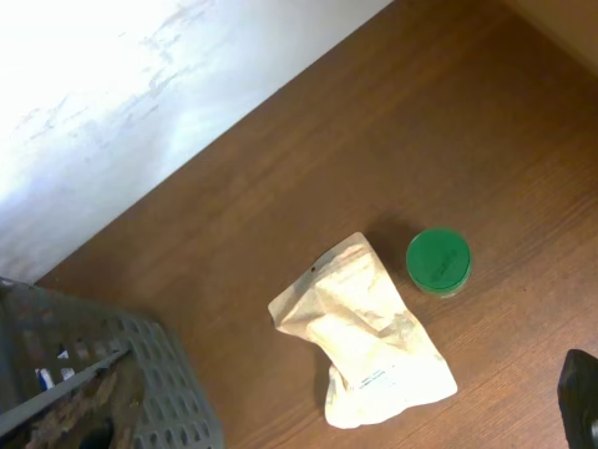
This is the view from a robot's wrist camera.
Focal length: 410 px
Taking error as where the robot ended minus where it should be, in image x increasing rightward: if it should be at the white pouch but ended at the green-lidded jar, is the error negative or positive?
positive
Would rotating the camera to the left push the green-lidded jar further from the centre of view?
yes
